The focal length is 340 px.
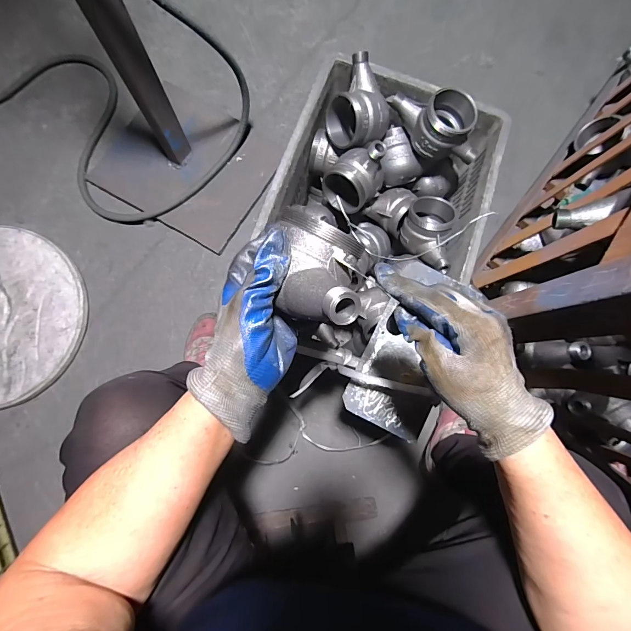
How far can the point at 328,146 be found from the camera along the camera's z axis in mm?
598

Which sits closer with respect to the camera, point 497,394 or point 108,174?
point 497,394

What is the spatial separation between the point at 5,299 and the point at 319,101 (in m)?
0.722

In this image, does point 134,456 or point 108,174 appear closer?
point 134,456

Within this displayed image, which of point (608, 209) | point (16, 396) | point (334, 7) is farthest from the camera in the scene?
point (334, 7)

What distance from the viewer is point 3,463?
2.264 feet

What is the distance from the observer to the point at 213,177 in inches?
30.16

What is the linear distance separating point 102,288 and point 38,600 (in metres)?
0.651

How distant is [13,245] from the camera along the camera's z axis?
0.717 meters

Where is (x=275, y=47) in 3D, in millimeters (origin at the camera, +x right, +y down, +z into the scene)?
(-98, -654, 831)

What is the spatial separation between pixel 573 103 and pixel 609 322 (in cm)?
85.0

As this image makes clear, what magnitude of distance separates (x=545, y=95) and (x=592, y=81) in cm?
11.4

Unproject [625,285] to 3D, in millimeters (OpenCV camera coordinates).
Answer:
(245, -24, 269)

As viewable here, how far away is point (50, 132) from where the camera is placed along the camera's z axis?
78.1cm

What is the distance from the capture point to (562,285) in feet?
1.161

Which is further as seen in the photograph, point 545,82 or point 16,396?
point 545,82

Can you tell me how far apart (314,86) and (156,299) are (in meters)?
0.527

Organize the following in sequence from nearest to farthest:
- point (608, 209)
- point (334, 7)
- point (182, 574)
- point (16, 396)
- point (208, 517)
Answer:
point (182, 574) < point (208, 517) < point (608, 209) < point (16, 396) < point (334, 7)

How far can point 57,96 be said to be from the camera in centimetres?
79.1

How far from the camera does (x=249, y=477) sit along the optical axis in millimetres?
698

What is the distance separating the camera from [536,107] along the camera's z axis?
2.816 feet

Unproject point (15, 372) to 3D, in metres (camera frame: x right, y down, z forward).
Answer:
(-0.603, 0.114, 0.683)

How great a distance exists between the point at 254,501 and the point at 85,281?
0.587 meters
